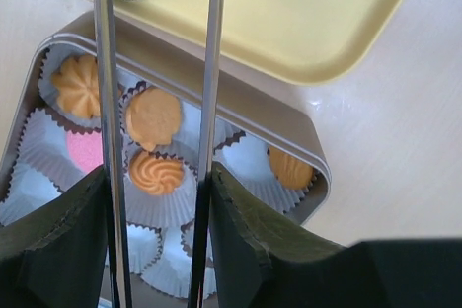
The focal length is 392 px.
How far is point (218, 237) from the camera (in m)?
0.106
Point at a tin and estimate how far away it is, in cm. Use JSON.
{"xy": [256, 97], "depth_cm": 25.1}
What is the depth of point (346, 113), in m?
0.260
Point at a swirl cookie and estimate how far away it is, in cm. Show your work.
Location: (155, 168)
Endpoints: (129, 168), (182, 182)
Size in the image = √((182 - 129)² + (182 - 168)²) = 55 px
Actual size ≈ 4.0 cm
Distance = focal length · actual size / size in the image = 392 · 4.0 / 55 = 28.5 cm
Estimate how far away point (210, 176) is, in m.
0.126
